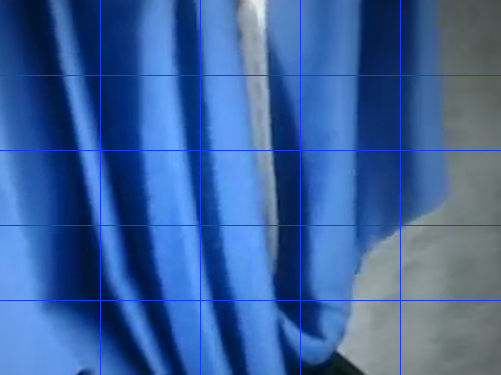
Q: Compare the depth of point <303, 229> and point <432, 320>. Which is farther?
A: Point <432, 320>.
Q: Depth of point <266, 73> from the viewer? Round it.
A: 13 cm.
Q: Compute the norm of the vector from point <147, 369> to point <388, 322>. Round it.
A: 8 cm.
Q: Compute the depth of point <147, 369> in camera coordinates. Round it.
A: 12 cm.
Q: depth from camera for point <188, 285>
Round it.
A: 12 cm.
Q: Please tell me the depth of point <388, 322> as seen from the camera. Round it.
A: 18 cm.
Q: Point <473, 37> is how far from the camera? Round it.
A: 16 cm.
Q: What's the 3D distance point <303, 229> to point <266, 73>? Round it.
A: 3 cm.
